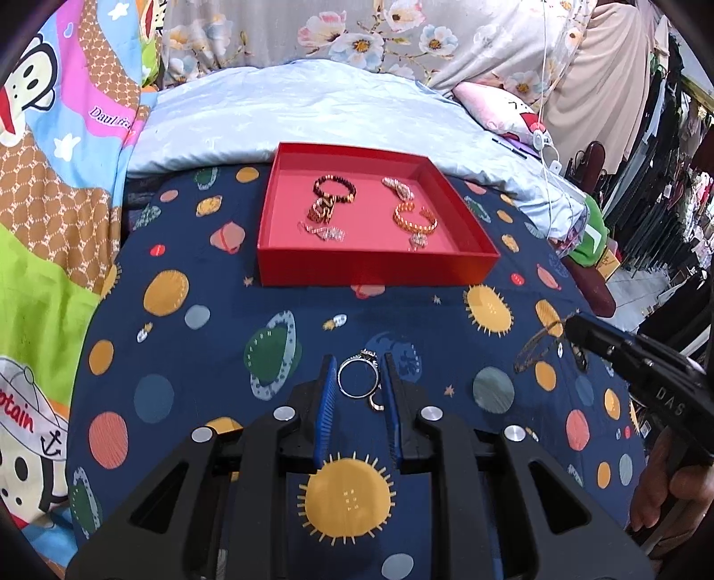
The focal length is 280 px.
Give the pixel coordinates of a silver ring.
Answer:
(359, 379)

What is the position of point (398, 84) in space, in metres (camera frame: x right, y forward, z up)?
(0.170, 0.881, 0.839)

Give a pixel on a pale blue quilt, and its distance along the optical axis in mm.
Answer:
[289,111], 487 mm

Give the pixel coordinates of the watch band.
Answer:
(535, 348)

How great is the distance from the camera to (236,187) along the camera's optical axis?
0.344 metres

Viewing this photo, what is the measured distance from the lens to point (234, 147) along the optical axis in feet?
1.152

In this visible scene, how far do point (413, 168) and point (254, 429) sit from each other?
450 millimetres

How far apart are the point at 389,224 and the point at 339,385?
0.219 meters

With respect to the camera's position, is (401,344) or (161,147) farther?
(161,147)

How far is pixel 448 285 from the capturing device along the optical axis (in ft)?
0.952

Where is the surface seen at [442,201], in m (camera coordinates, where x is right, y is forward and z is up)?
(0.125, 0.372, 0.128)

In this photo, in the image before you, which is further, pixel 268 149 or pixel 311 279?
pixel 268 149

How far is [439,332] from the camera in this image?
0.829ft

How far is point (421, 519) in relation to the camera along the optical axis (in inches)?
5.69

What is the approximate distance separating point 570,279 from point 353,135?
1.520ft

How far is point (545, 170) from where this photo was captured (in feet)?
2.042

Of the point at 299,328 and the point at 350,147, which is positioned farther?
the point at 350,147

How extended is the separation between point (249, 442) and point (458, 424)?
0.058 m

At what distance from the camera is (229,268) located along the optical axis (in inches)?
10.00

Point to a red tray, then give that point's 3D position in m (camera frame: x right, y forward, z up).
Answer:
[379,267], at (0.020, 0.248, 0.020)

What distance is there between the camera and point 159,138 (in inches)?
13.50
